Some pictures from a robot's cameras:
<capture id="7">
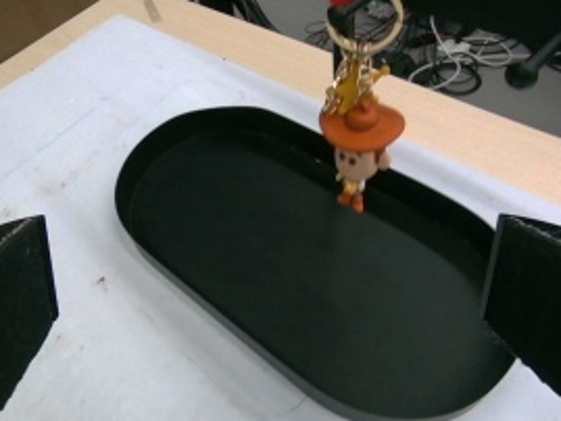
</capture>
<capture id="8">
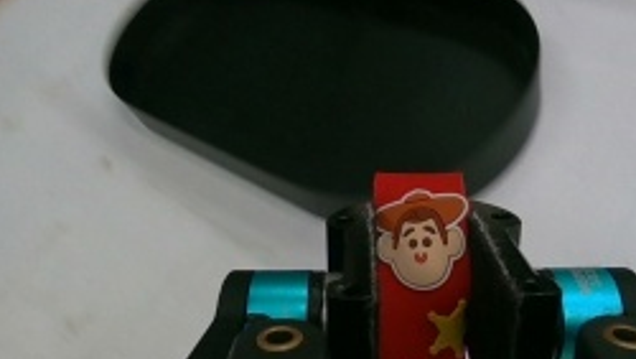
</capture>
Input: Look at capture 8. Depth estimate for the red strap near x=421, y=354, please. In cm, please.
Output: 9.0
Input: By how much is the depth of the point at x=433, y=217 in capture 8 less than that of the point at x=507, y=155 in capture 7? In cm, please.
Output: 30.1
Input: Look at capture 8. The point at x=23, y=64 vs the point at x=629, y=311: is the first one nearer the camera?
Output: No
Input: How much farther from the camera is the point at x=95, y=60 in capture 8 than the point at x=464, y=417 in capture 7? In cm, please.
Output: 19.4
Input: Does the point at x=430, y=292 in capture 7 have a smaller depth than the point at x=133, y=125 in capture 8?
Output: Yes
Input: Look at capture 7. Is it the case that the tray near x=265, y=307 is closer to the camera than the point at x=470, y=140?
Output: Yes
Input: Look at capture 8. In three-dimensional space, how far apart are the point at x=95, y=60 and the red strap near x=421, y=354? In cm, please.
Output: 42.8
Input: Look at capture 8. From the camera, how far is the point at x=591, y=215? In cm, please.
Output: 22.9
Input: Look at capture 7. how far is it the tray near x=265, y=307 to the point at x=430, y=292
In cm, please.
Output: 10.5
